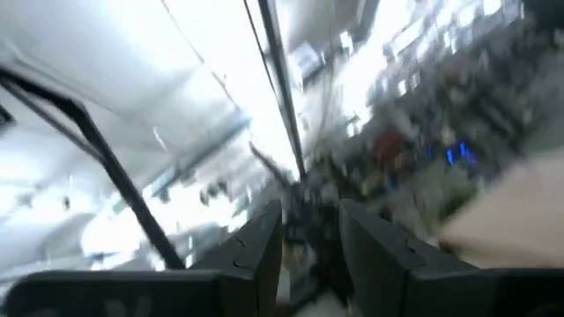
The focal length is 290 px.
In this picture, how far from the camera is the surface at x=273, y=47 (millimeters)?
2612 mm
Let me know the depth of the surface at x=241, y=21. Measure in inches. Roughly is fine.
95 in
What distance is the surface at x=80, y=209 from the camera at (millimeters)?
3558 mm
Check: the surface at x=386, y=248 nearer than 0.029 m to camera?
No
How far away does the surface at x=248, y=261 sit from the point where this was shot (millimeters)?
62 mm
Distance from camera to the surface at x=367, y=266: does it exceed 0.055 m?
Yes
